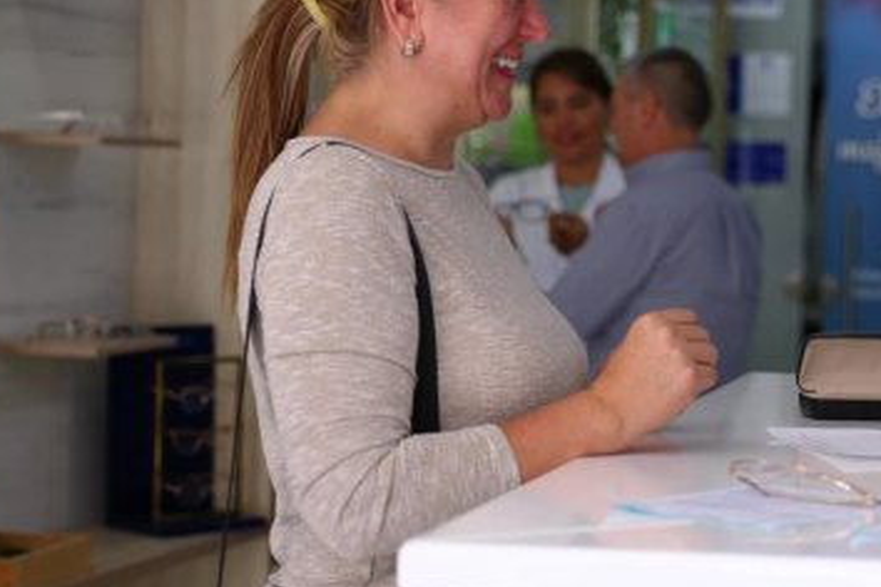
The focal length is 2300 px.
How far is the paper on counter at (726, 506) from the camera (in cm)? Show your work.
Endpoints: (615, 506), (874, 517)
Actual span ≈ 21.2 cm
Apparent span = √((874 − 615)² + (517 − 506)²) = 259 px
Depth = focal length × actual span / apparent span = 2300 × 21.2 / 259 = 188.3 cm
